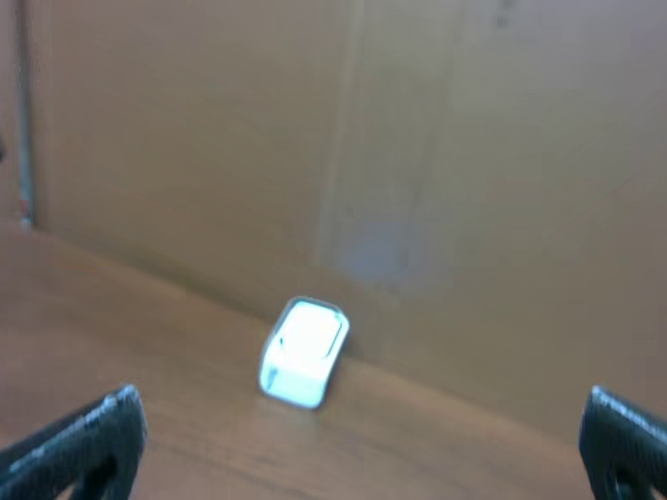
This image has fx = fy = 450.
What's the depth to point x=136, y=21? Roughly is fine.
Approximately 0.78 m.
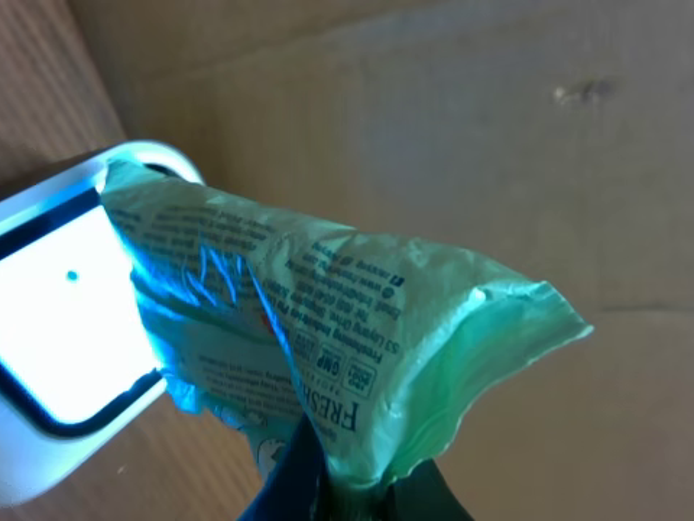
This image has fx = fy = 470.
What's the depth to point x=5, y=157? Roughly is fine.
Approximately 0.20 m.
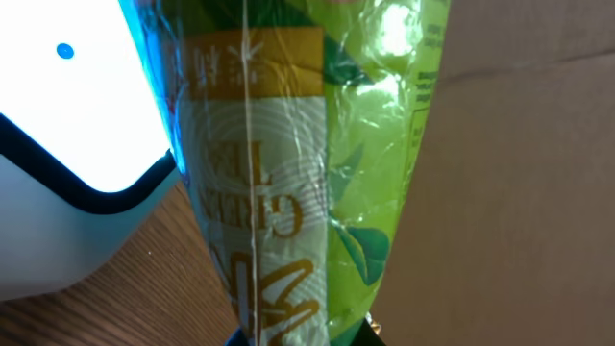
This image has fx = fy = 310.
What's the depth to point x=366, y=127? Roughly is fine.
Approximately 0.06 m.
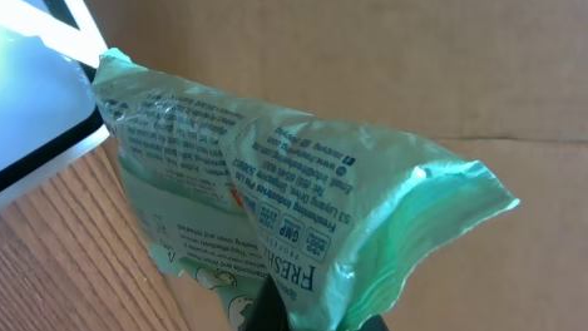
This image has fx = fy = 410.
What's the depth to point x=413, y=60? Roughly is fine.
Approximately 0.20 m.
